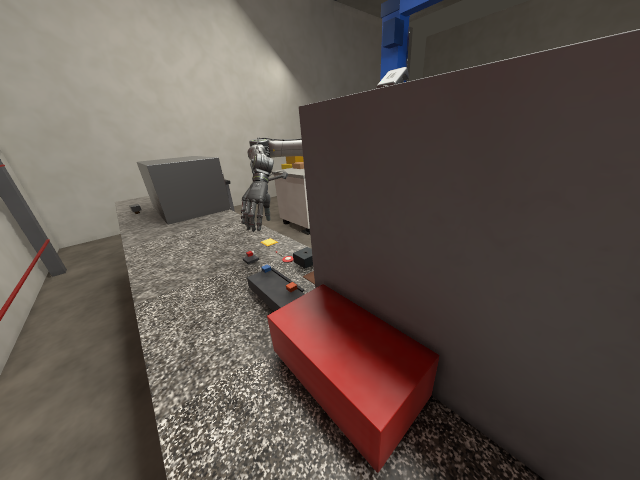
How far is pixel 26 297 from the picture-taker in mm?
2452

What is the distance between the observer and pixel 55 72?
3.430 m

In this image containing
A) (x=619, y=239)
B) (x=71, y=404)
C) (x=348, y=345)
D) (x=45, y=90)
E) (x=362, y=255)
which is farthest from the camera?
(x=45, y=90)

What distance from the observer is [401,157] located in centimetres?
40.3

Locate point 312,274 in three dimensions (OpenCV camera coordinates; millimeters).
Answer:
(-33, 150, 1010)

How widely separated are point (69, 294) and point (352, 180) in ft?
12.165

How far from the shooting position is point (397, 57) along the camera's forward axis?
3.948 metres

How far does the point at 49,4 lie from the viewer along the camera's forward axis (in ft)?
10.630

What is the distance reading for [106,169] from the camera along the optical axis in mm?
4064

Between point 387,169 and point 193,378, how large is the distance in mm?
692

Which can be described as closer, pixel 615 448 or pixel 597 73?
pixel 597 73

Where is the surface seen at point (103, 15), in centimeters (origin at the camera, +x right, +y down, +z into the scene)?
(-332.8, -345.1, 357.8)

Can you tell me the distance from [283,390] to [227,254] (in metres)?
0.856

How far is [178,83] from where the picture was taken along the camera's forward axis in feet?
14.383

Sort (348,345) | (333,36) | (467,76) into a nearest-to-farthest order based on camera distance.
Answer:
(467,76), (348,345), (333,36)

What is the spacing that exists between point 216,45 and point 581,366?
6352 mm

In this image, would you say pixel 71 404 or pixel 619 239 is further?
pixel 71 404

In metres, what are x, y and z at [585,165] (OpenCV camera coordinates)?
(0.285, -0.080, 0.249)

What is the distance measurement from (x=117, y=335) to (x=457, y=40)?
12127 millimetres

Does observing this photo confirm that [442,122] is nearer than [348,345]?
Yes

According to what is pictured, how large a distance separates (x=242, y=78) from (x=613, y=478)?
6458 millimetres

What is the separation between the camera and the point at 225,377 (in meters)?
0.603

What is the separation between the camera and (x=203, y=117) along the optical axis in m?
4.793
